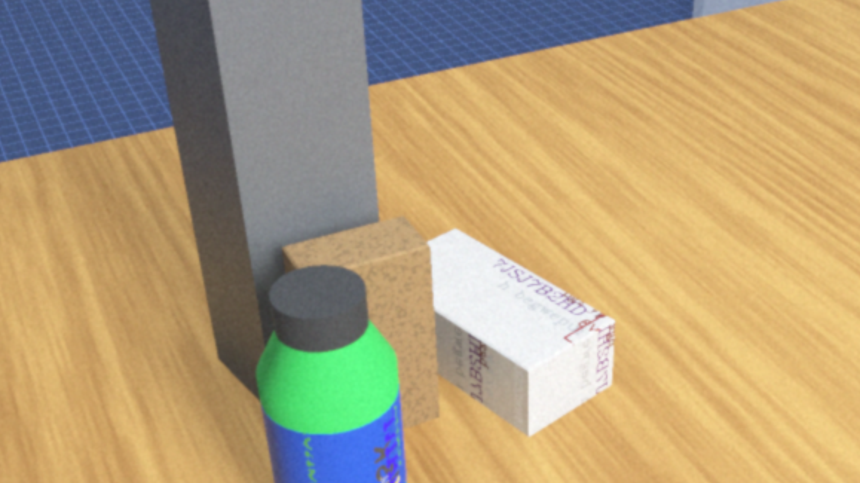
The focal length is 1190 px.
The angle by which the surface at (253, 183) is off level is 90°.
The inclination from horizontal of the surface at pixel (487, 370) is 90°.
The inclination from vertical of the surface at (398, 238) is 90°.
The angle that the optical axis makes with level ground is 32°.
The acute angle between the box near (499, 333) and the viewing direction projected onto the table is 38°.
